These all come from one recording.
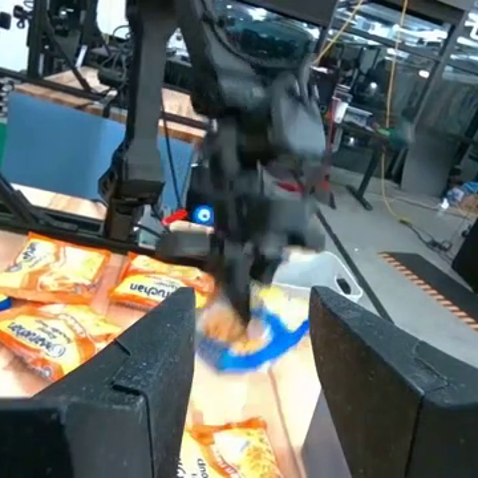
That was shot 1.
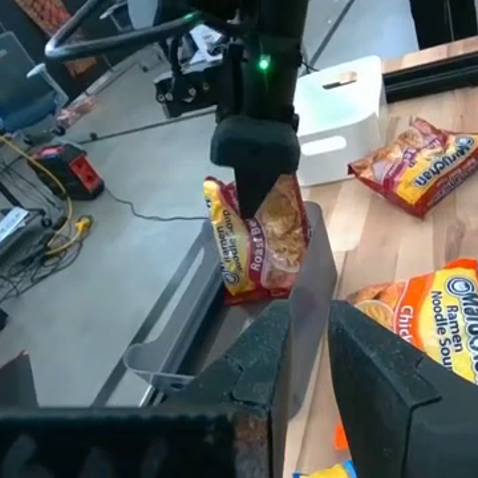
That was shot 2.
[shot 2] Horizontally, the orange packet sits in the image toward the right.
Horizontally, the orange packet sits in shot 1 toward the left.
